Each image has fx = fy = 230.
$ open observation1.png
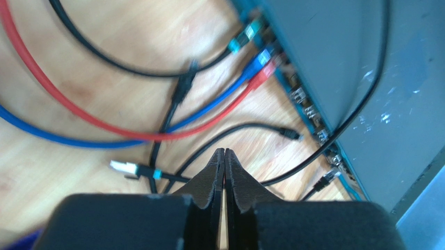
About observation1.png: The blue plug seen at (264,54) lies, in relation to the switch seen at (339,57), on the left side of it in the image.
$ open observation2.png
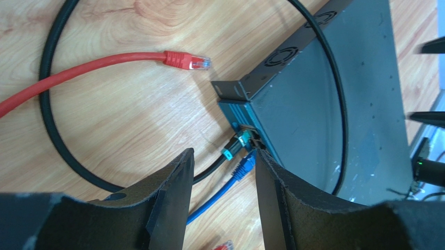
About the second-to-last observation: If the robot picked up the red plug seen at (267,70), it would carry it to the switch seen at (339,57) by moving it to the right in the frame.
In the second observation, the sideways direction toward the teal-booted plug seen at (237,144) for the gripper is right.
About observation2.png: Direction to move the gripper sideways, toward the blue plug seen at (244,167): right.
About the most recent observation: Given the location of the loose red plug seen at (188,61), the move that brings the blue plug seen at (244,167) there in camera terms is 5.0 cm to the left, 9.7 cm up and 4.5 cm back.
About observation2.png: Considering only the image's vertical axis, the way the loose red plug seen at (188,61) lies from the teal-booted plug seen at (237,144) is up.
